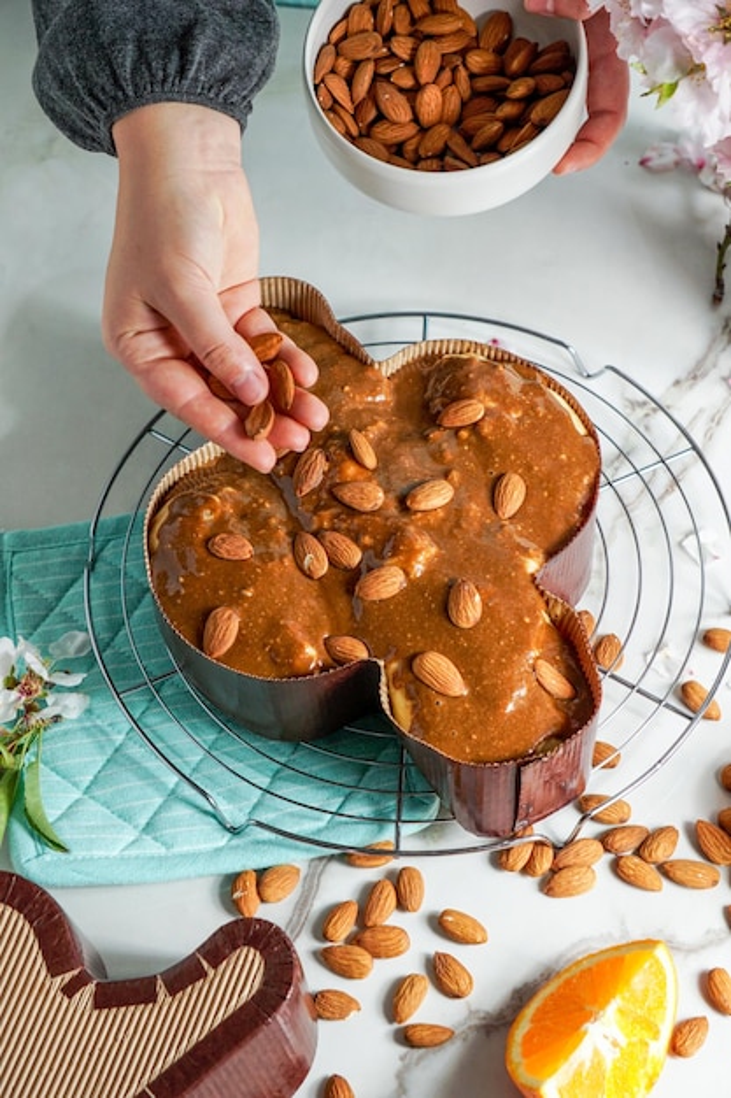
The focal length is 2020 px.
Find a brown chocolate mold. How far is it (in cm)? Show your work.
Pixel: (365, 677)
Endpoints: (265, 283), (502, 835)
Size in the image = √((502 − 265)² + (835 − 283)²) = 601 px
Actual size ≈ 25.6 cm
Distance from the camera = focal length × actual size / size in the image = 2020 × 25.6 / 601 = 86.0 cm
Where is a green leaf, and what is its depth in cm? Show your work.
Pixel: (39, 805)
Endpoints: (39, 742), (55, 849)
Size in the image = √((55 − 39)² + (849 − 742)²) = 108 px
Actual size ≈ 4.8 cm
Distance from the camera = focal length × actual size / size in the image = 2020 × 4.8 / 108 = 89.8 cm
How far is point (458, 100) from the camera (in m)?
0.94
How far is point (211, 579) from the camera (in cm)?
86.5
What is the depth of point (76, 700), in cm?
91.3
